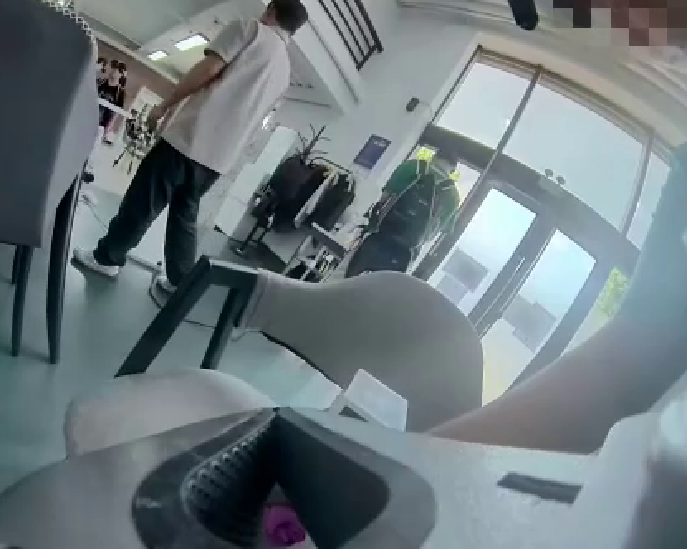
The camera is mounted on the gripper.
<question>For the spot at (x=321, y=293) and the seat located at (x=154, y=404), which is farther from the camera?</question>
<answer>the spot at (x=321, y=293)</answer>
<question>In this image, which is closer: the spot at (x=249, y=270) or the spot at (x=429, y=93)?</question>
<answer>the spot at (x=249, y=270)</answer>
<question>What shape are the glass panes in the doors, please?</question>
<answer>Rectangular</answer>
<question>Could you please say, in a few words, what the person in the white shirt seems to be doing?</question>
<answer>Standing or walking, facing away</answer>
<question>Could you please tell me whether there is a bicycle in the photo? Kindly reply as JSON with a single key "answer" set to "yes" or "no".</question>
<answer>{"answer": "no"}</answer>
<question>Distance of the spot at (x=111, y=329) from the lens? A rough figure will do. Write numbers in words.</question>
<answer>six hundred fifty-nine millimetres</answer>
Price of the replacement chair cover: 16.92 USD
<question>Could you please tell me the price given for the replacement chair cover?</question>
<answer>16.92 USD</answer>
